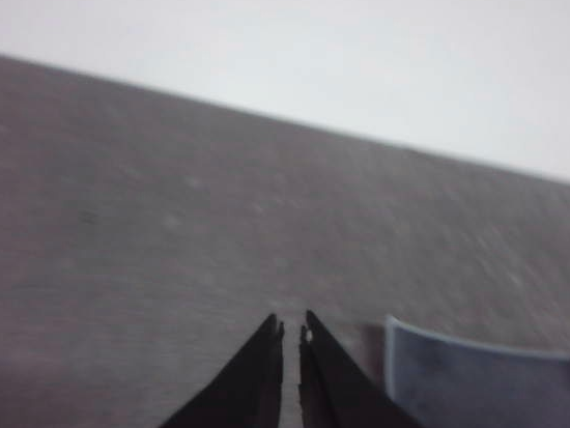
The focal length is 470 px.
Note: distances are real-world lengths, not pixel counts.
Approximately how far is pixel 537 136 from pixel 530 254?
25.4 centimetres

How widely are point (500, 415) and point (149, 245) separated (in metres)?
0.36

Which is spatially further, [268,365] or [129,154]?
[129,154]

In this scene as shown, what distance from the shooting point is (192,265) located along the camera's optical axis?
0.46 meters

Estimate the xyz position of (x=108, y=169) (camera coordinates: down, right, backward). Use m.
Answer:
(-0.049, -0.195, -0.524)

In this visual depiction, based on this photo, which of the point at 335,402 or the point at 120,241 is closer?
the point at 335,402

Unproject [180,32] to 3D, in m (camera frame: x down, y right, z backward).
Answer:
(-0.242, -0.139, -0.634)

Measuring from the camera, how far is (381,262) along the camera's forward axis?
0.55m

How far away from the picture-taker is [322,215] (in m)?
0.58

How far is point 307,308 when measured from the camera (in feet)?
1.51

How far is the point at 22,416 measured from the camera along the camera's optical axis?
315 mm

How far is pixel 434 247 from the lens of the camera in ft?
1.98

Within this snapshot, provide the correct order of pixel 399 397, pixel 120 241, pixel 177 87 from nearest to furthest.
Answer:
pixel 399 397 < pixel 120 241 < pixel 177 87

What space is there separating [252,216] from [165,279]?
0.458ft

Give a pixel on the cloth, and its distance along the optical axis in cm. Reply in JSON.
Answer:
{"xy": [484, 398], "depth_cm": 44.0}

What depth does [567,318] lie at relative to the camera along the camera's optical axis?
22.64 inches

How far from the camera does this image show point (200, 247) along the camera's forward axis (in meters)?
0.48

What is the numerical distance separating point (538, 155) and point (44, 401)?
829mm
